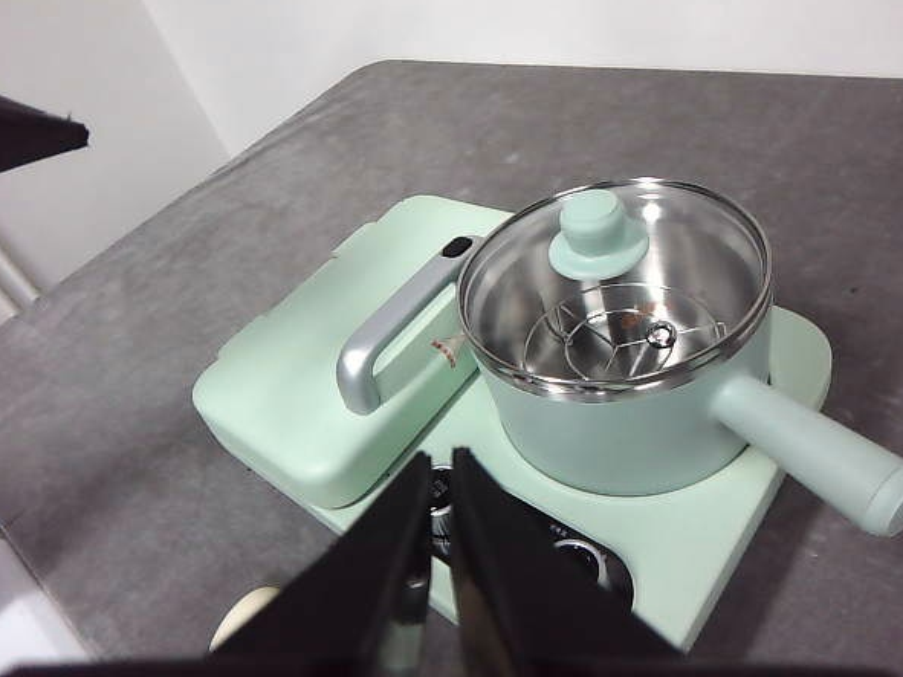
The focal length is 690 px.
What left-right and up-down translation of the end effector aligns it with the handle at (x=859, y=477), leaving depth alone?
I'd say 15.9 centimetres to the right and 8.3 centimetres down.
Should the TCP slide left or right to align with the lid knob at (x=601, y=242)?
Pretty sure it's right.
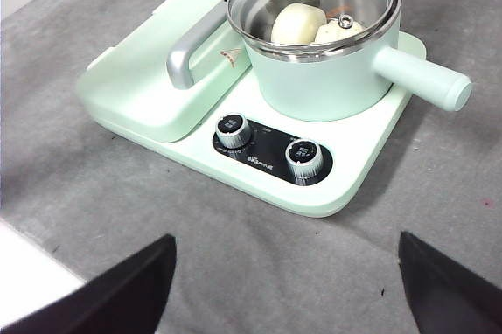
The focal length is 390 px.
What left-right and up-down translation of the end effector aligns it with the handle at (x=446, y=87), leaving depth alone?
I'd say 12.5 centimetres to the right and 0.6 centimetres up.
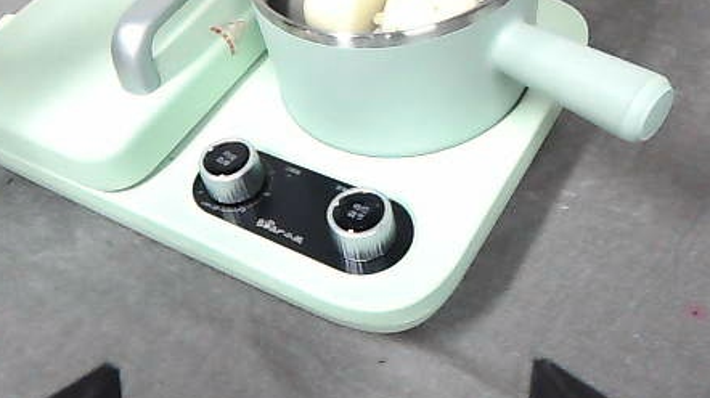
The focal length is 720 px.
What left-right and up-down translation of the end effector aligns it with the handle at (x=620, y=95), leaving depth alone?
I'd say 12.7 centimetres to the right and 0.6 centimetres up.
